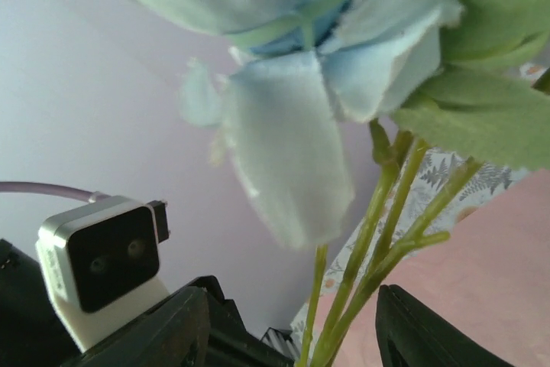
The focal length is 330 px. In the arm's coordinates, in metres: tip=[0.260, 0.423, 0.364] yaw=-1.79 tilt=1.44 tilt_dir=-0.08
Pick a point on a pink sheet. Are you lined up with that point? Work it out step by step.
Pink sheet: at (514, 280)
Going straight down, the gripper lands: below the image
Error right in the image ≈ 0.001 m
Error up in the image ≈ 0.190 m
Image right, in the arm's axes = (cos(yaw), sin(yaw)) = (cos(-1.79), sin(-1.79)) = (-0.217, -0.976)
Image up, in the arm's axes = (-sin(yaw), cos(yaw)) = (0.976, -0.217)
Move = error right * image right + error up * image up = 0.001 * (-0.217, -0.976) + 0.190 * (0.976, -0.217) = (0.185, -0.042) m
Goal = tip + move = (0.260, 0.423) + (0.185, -0.042) = (0.445, 0.381) m
Length of the move = sqrt(0.185^2 + (-0.042)^2) = 0.190 m
Lined up (within 0.02 m)? 0.190 >= 0.02, so no
